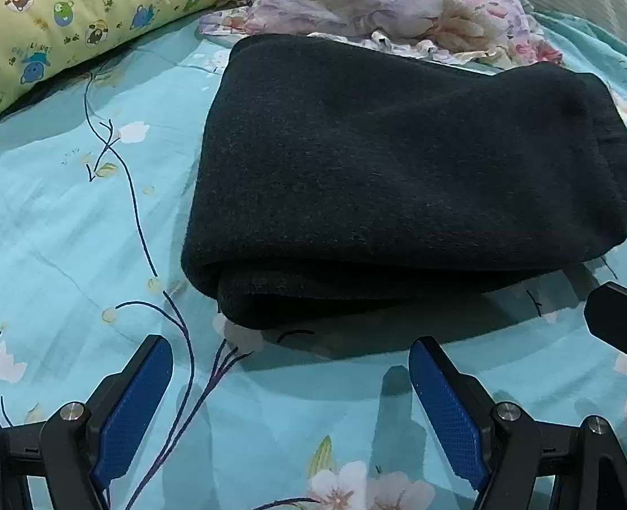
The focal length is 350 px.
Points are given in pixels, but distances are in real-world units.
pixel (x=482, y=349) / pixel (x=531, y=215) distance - 2.3 inches.
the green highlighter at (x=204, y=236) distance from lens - Not in this picture.
